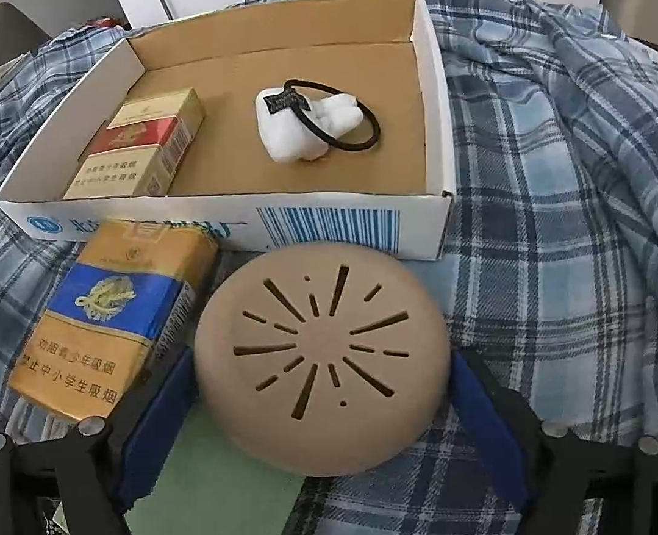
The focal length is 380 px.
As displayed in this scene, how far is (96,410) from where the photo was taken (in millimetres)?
87

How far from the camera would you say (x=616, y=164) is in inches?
4.97

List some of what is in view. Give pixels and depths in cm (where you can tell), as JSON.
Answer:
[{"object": "black hair tie", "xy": [308, 122]}, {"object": "box", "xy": [223, 223], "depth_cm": 13.7}, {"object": "blue plaid cloth", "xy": [565, 208], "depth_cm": 14.5}, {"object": "tan round squishy bun", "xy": [321, 362], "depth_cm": 10.6}]

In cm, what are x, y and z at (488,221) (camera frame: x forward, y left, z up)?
(14.9, -6.8, 1.9)

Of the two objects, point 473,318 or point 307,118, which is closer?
point 473,318

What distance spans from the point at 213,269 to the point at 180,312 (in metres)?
0.029

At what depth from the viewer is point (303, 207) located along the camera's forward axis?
12.2 centimetres

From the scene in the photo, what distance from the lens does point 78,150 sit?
21.4 cm

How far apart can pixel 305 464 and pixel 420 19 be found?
22.5 centimetres

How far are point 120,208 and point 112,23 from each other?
3.128 meters

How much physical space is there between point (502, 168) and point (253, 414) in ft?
0.495

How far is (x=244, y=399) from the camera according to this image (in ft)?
0.316

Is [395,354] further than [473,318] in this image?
No

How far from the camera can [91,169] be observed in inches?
6.71

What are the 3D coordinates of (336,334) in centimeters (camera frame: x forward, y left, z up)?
(11.2, -0.2, -2.0)

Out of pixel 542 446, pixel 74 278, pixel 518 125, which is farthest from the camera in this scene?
pixel 518 125

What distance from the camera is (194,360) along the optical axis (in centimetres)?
10.8

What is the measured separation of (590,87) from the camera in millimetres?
136
